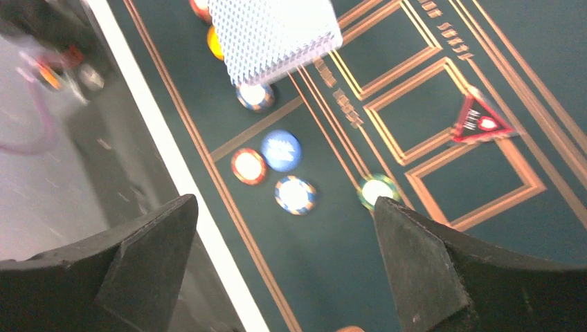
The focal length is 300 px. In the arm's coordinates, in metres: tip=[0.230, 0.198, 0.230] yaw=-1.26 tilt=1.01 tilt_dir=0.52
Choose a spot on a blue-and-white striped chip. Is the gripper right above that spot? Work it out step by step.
Blue-and-white striped chip: at (294, 190)
Spot straight below the gripper: (348, 198)
Error right in the image ≈ -0.058 m
Error up in the image ≈ 0.010 m
Image right, in the arm's axes = (cos(yaw), sin(yaw)) = (cos(-1.26), sin(-1.26)) = (0.306, -0.952)
Image up, in the arm's axes = (-sin(yaw), cos(yaw)) = (0.952, 0.306)
Move = error right × image right + error up × image up = -0.058 × (0.306, -0.952) + 0.010 × (0.952, 0.306) = (-0.008, 0.058) m
Target = tip + move = (0.230, 0.198) + (-0.008, 0.058) = (0.222, 0.256) m
Length of the move = √((-0.008)² + 0.058²) = 0.059 m
Lined up (within 0.02 m)? 0.059 ≥ 0.02, so no
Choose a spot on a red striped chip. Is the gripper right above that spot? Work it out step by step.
Red striped chip: at (249, 166)
Spot straight below the gripper: (348, 198)
Error right in the image ≈ -0.118 m
Error up in the image ≈ 0.040 m
Image right, in the arm's axes = (cos(yaw), sin(yaw)) = (cos(-1.26), sin(-1.26)) = (0.306, -0.952)
Image up, in the arm's axes = (-sin(yaw), cos(yaw)) = (0.952, 0.306)
Move = error right × image right + error up × image up = -0.118 × (0.306, -0.952) + 0.040 × (0.952, 0.306) = (0.002, 0.125) m
Target = tip + move = (0.230, 0.198) + (0.002, 0.125) = (0.232, 0.323) m
Length of the move = √(0.002² + 0.125²) = 0.125 m
Lined up (within 0.02 m)? 0.125 ≥ 0.02, so no
